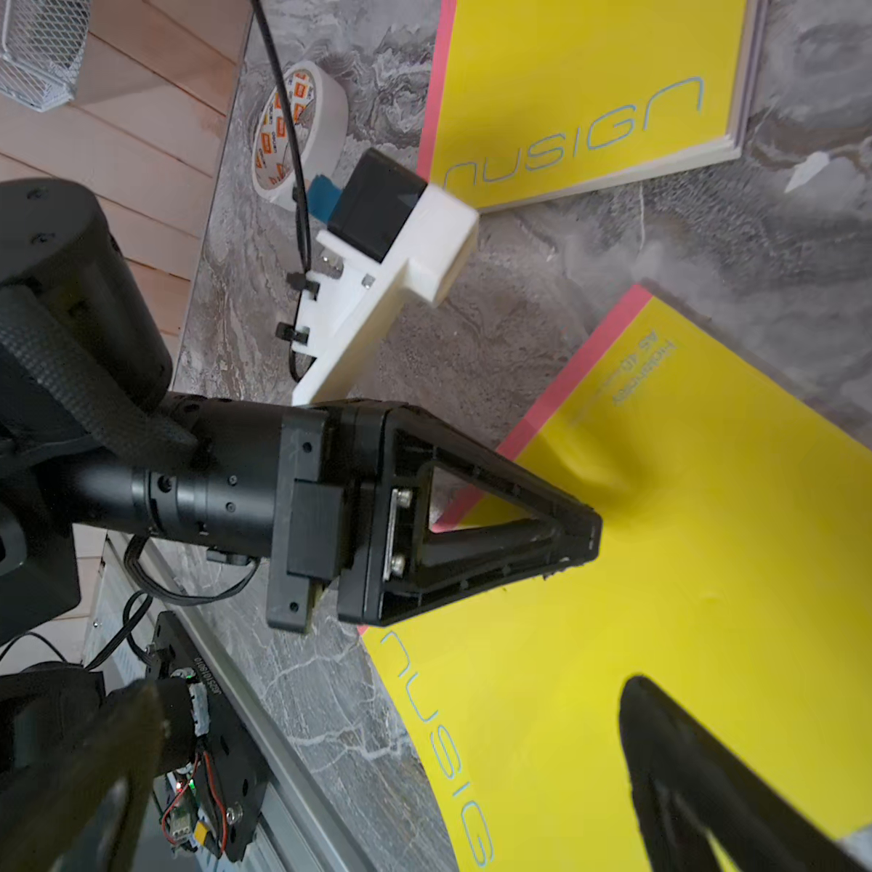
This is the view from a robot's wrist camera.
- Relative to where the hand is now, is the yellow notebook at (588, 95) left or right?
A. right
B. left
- A.
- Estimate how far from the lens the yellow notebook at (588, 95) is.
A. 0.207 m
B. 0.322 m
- A.
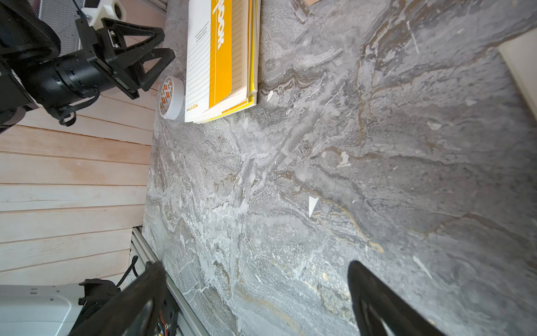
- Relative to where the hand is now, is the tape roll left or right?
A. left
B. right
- A.
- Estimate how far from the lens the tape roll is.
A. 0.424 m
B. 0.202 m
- A.
